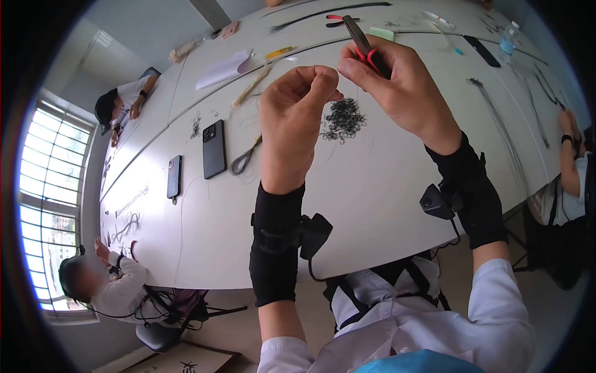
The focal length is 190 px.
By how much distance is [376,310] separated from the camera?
1.189ft

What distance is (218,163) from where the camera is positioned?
43.7 cm

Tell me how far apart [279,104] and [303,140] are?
44 millimetres

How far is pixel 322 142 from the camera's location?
1.269ft

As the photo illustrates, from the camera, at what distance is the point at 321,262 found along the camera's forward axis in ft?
1.198

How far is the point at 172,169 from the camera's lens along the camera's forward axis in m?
0.490

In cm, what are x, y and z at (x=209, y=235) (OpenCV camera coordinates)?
(-25.7, 9.8, 42.8)

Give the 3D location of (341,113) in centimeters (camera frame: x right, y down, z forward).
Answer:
(6.8, -18.2, 38.7)

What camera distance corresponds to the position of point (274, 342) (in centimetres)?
20.5

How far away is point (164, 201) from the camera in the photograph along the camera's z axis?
0.492 m

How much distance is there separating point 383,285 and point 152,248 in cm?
76.3

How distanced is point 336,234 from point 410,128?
0.266 meters

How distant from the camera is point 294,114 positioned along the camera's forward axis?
157 millimetres

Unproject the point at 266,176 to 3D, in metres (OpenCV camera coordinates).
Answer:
(-0.044, -0.020, 0.186)

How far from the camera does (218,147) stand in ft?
1.464
